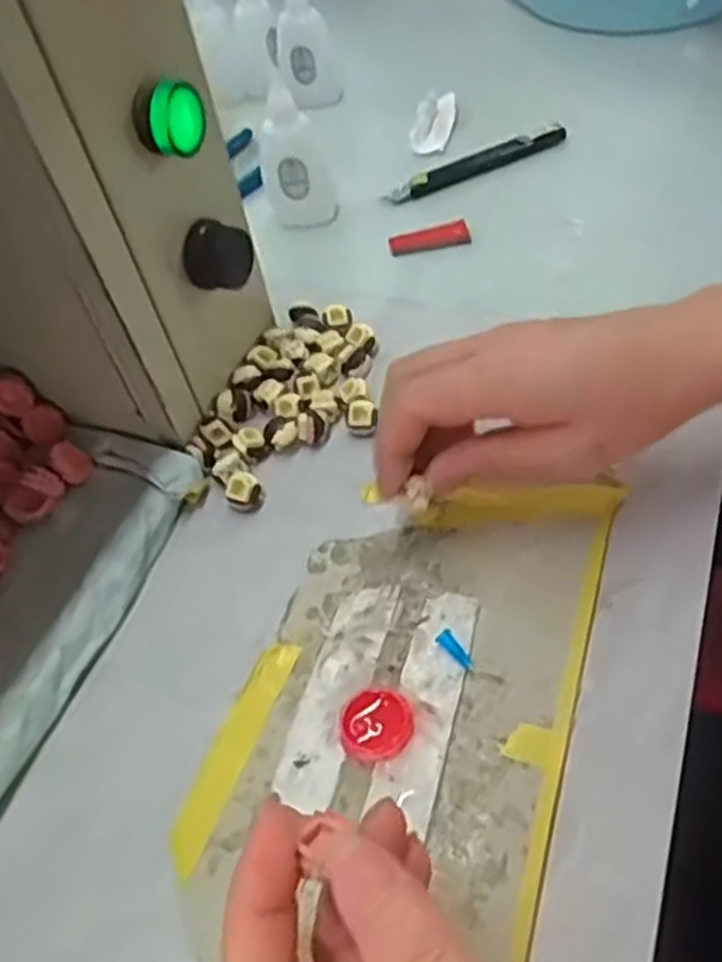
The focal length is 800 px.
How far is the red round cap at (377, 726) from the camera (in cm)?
29.7
